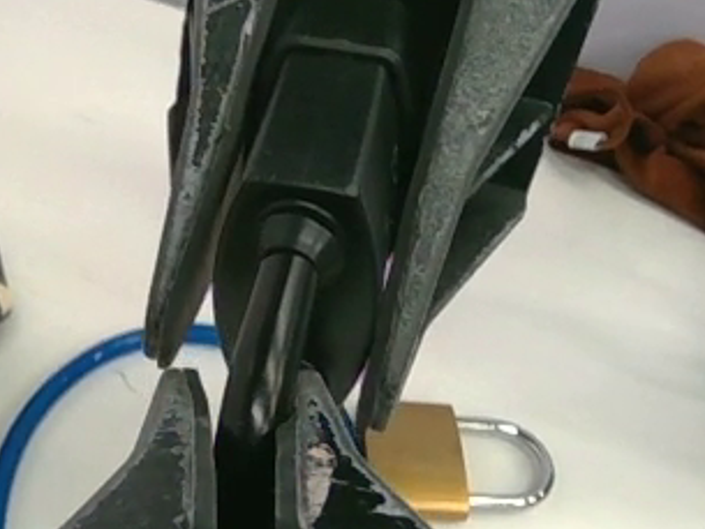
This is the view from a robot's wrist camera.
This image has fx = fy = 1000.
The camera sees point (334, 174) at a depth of 14.5 centimeters.
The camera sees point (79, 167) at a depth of 65.0 centimeters.
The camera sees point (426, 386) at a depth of 56.2 centimeters.
